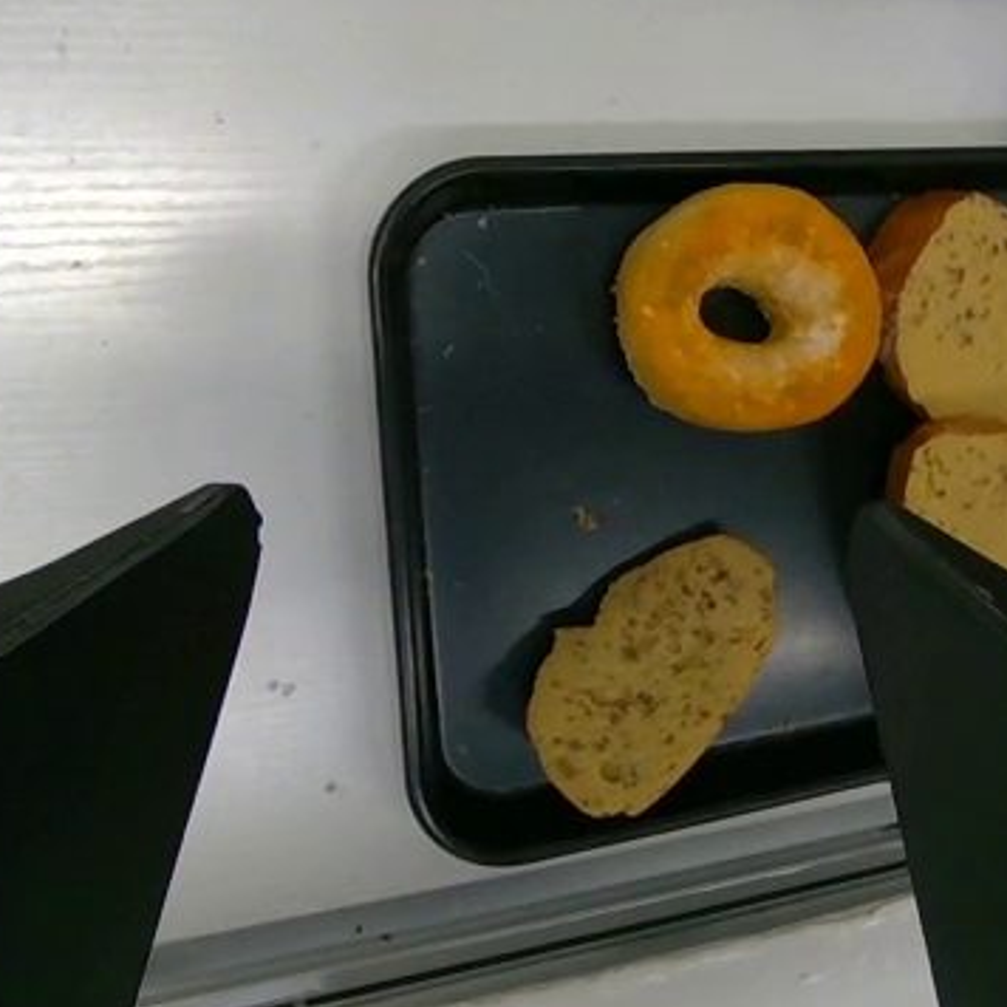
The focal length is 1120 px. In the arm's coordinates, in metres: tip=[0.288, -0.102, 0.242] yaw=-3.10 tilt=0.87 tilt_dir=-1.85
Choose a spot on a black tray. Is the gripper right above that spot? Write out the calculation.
Black tray: at (428, 553)
Going straight down, the gripper lands at: (333, 393)
Offset right in the picture ≈ 0.032 m
Offset up in the picture ≈ -0.055 m
Picture right, in the arm's axes = (cos(yaw), sin(yaw)) = (cos(-3.10), sin(-3.10)) = (-0.999, -0.042)
Picture up, in the arm's axes = (-sin(yaw), cos(yaw)) = (0.042, -0.999)
Move = offset right × picture right + offset up × picture up = 0.032 × (-0.999, -0.042) + (-0.055) × (0.042, -0.999) = (-0.034, 0.054) m
New position = tip + move = (0.288, -0.102) + (-0.034, 0.054) = (0.254, -0.048) m
Length of the move = √((-0.034)² + 0.054²) = 0.064 m
Lined up (within 0.02 m)? 0.064 ≥ 0.02, so no
